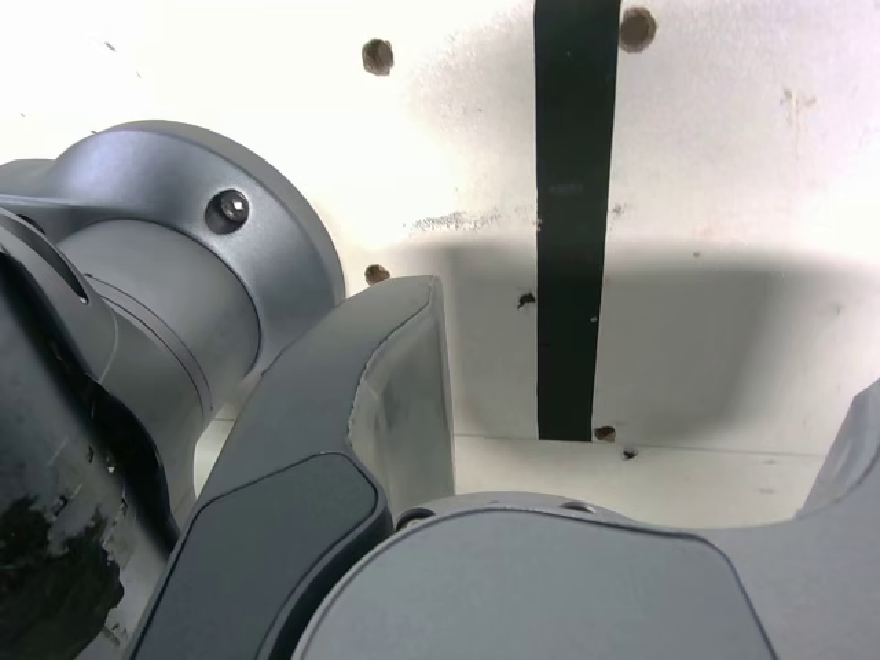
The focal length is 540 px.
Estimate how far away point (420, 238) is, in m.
0.169
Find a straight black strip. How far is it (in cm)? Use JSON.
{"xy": [575, 30], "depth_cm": 12.9}
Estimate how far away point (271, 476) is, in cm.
7.2
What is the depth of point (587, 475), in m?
0.218
